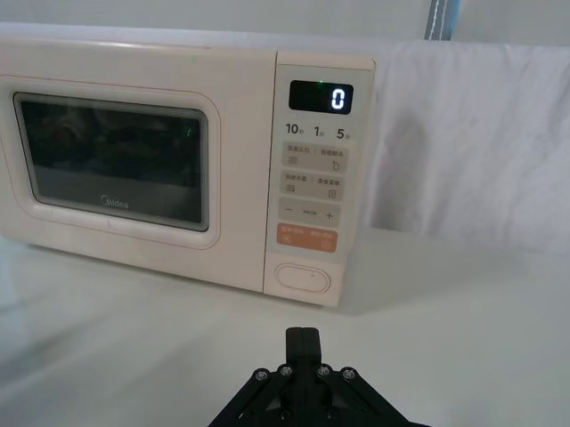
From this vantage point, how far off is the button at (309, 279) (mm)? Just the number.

358

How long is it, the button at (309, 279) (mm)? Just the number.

56

